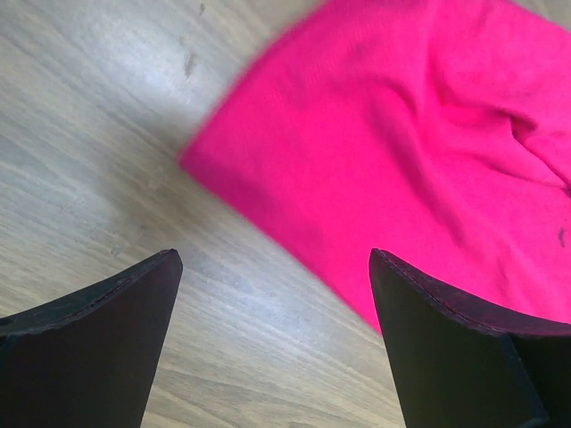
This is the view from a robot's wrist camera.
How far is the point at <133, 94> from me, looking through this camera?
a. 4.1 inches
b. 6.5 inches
b. 6.5 inches

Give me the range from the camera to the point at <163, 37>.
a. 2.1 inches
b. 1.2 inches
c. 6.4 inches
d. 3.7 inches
c. 6.4 inches

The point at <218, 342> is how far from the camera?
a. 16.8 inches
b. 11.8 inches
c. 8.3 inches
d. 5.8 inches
c. 8.3 inches

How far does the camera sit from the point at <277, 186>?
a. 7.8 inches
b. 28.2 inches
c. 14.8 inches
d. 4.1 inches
a. 7.8 inches

